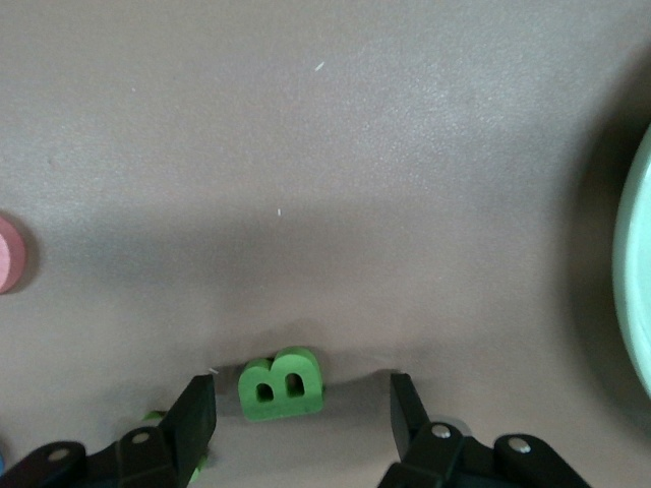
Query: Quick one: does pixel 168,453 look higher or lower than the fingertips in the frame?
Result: lower
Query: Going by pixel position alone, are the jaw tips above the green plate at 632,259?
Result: no
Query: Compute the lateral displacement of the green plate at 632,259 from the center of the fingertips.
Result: 0.103 meters to the right
